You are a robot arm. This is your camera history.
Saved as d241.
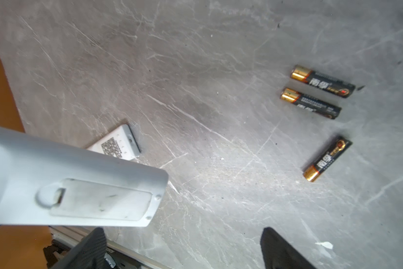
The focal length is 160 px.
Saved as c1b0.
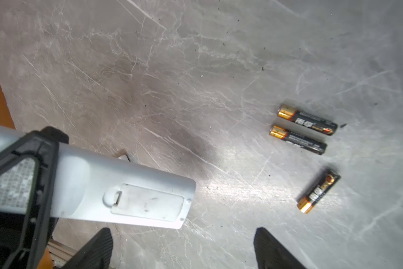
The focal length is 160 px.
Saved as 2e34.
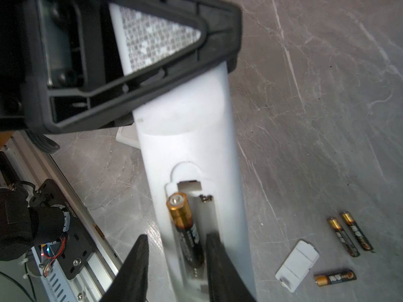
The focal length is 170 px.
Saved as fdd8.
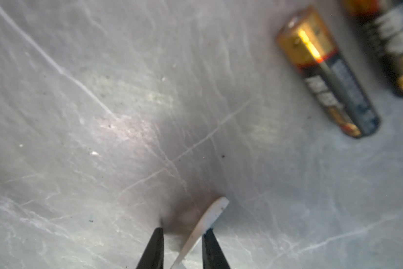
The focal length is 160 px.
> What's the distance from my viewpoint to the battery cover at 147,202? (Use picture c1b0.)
14.0 cm
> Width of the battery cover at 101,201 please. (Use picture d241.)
2.4 cm
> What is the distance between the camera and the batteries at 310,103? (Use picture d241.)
13.4 cm
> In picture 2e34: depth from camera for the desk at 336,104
26.7 cm
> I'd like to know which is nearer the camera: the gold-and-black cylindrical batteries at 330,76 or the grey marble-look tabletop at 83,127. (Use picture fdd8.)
the gold-and-black cylindrical batteries
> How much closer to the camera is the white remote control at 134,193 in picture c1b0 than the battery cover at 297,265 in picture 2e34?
9.2 cm
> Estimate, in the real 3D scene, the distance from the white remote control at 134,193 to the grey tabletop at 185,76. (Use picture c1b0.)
12.7 cm
